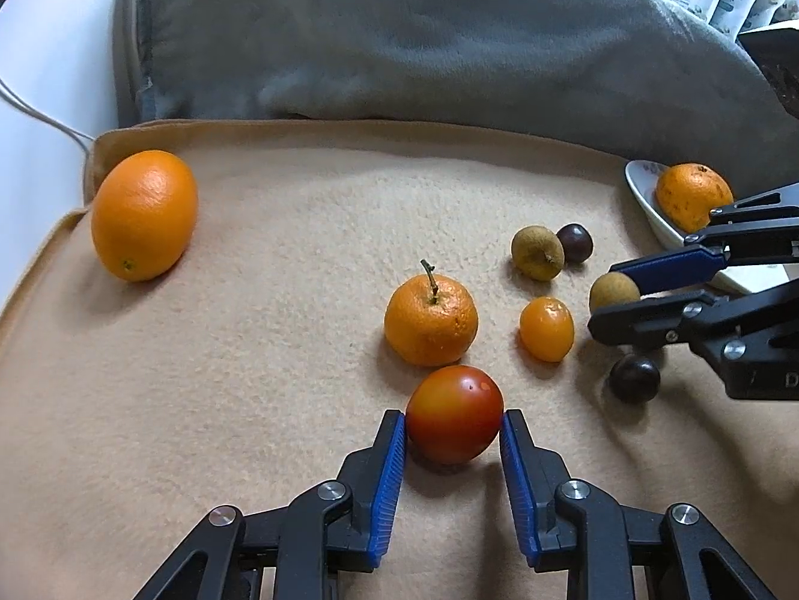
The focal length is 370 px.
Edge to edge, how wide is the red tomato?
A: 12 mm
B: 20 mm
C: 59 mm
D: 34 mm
D
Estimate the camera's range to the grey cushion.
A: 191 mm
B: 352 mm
A
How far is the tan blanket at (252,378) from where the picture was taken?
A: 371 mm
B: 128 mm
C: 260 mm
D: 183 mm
B
